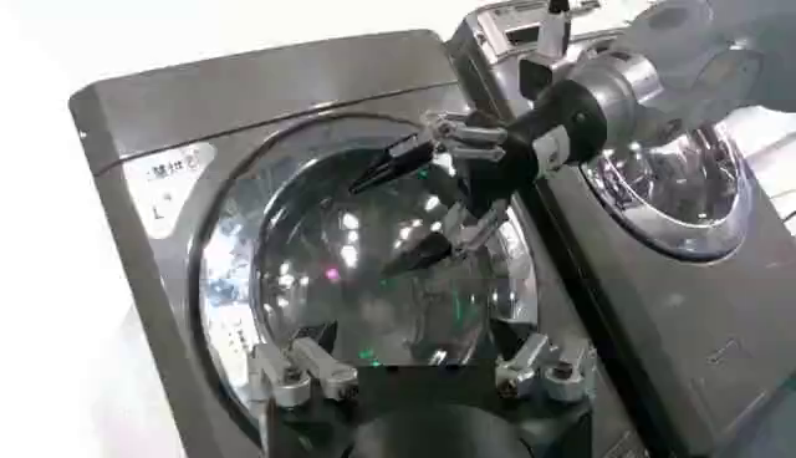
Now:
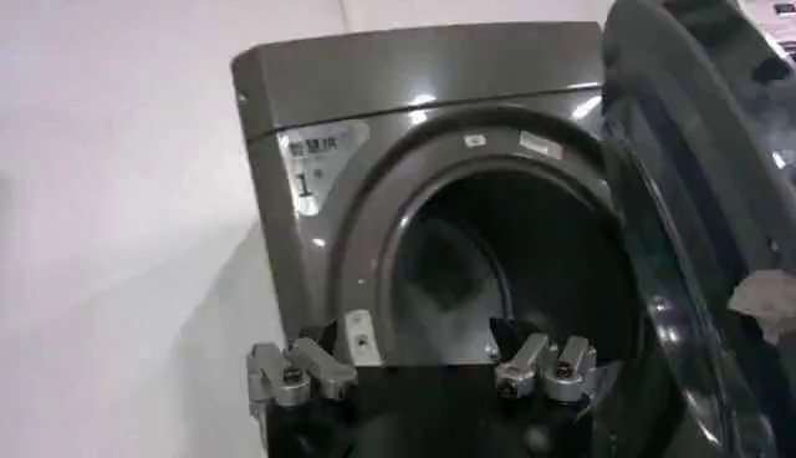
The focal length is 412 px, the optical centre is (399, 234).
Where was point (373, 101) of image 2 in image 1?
[219, 122]
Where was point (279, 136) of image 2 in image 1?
[125, 166]
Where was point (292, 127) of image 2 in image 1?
[138, 156]
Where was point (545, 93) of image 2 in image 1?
[388, 96]
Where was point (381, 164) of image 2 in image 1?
[230, 180]
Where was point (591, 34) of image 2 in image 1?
[428, 41]
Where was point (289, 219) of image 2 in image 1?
[144, 247]
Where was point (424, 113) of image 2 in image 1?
[269, 128]
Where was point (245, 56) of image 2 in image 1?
[83, 94]
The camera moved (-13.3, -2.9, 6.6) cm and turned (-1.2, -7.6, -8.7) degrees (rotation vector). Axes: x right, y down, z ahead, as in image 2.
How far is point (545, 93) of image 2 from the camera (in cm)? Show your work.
Same point in image 1: (388, 96)
Lens distortion: small
Corrected for the turn = (388, 96) rotated by (1.2, 7.6, 8.7) degrees = (465, 89)
Disparity in x = 465 - 545 = -80 px
Pixels from centre = 465 - 399 = 66 px
Depth = (focal length × move right - pixels from centre × move ahead) / disparity = (412 × (-13.3) - 66 × 6.6) / (-80) = (-5479.6 - 435.6) / (-80) = -5915.2 / (-80) = 73.9 cm
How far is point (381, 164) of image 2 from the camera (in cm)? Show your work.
Same point in image 1: (230, 180)
Lens distortion: small
Corrected for the turn = (230, 180) rotated by (1.2, 7.6, 8.7) degrees = (300, 154)
Disparity in x = 300 - 381 = -81 px
Pixels from centre = 300 - 399 = -99 px
Depth = (focal length × move right - pixels from centre × move ahead) / disparity = (412 × (-13.3) - (-99) × 6.6) / (-81) = (-5479.6 - (-653.4)) / (-81) = -4826.2 / (-81) = 59.6 cm
